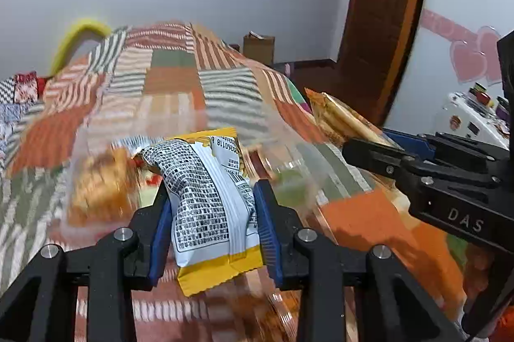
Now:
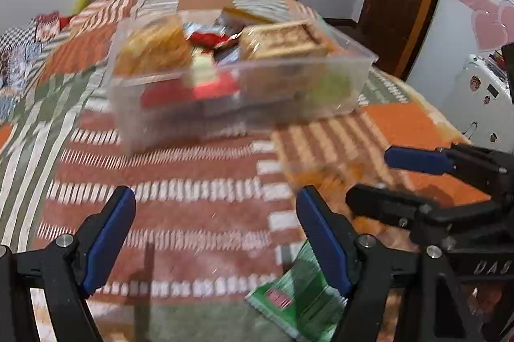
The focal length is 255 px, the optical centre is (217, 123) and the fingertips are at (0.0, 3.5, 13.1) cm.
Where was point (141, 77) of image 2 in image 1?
[91, 227]
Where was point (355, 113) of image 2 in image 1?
[312, 216]
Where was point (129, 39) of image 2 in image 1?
[79, 187]
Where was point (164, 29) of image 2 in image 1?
[106, 186]
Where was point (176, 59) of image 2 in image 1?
[117, 216]
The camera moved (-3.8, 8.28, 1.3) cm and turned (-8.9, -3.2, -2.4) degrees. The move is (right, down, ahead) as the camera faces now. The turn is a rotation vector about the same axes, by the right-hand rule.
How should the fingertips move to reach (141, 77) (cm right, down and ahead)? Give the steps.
In image 1: (91, 227)
Lens distortion: too large to triangulate
Depth ≈ 17.1 cm
Right of the camera ≈ -5.3 cm
Down from the camera ≈ -3.2 cm
From the fingertips = (right, down, depth) - fingertips = (-5.3, -3.2, 17.1) - (0.0, 3.5, 13.1) = (-5.3, -6.7, 4.0) cm
Between the fingers? no
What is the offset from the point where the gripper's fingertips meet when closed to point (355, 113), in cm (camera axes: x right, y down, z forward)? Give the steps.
In image 1: (312, 216)
Lens distortion: too large to triangulate
Depth ≈ 26.2 cm
Right of the camera ≈ 15.9 cm
Down from the camera ≈ -1.1 cm
From the fingertips = (right, down, depth) - fingertips = (15.9, -1.1, 26.2) - (0.0, 3.5, 13.1) = (15.9, -4.6, 13.1) cm
Between the fingers? no
